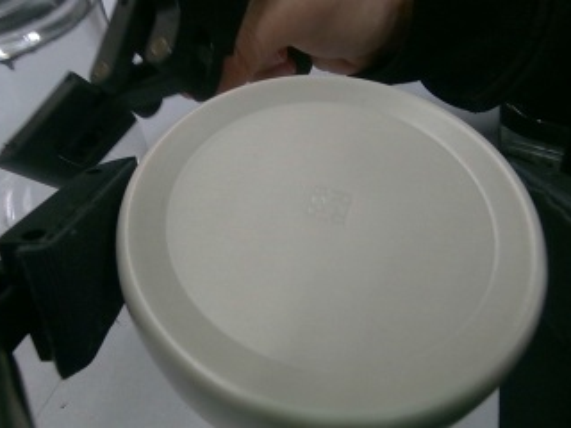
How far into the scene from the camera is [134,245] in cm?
7.1

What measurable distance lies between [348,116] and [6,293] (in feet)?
0.24

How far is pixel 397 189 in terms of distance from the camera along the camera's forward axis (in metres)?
0.08

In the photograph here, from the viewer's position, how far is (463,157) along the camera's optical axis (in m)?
0.08

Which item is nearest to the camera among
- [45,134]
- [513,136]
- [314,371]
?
[314,371]

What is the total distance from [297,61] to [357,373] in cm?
15.6

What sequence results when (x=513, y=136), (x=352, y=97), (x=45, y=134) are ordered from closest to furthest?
1. (x=352, y=97)
2. (x=45, y=134)
3. (x=513, y=136)

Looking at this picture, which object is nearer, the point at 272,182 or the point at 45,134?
the point at 272,182

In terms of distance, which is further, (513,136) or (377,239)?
(513,136)

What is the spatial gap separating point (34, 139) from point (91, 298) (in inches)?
2.94

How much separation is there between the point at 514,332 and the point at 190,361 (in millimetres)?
52

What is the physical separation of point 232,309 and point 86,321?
0.096 ft

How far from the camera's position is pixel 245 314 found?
0.07 metres

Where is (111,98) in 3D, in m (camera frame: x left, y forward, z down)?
(0.059, 0.131, -0.039)

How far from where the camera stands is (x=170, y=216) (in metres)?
0.07

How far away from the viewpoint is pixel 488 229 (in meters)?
0.07

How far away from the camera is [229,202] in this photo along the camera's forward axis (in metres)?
0.08

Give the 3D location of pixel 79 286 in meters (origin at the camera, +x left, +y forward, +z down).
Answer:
(0.037, 0.070, 0.013)

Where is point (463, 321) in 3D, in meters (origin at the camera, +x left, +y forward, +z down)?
(-0.030, 0.064, 0.018)

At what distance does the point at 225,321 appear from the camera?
0.07 meters

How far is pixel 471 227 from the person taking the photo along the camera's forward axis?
0.243 feet

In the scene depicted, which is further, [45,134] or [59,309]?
[45,134]

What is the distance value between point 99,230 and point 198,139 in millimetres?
28
